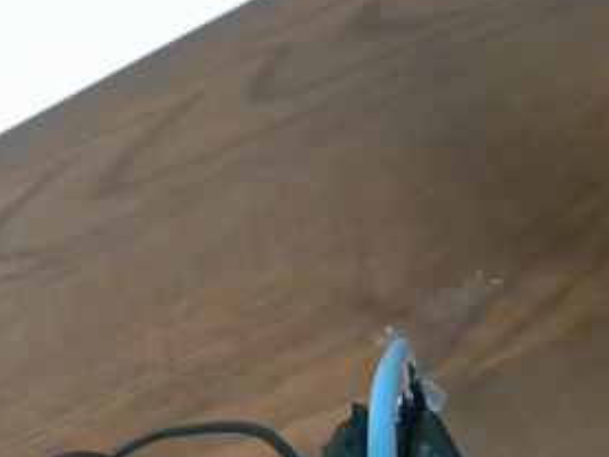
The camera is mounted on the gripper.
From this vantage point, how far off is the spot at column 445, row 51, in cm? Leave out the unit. 48.7
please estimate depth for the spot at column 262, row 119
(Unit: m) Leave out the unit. 0.522
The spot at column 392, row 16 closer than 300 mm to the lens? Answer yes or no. no
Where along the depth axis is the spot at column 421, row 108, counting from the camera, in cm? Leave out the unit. 47.5
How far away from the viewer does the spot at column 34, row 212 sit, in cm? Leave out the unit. 56.4
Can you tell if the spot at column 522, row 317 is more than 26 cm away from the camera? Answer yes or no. yes
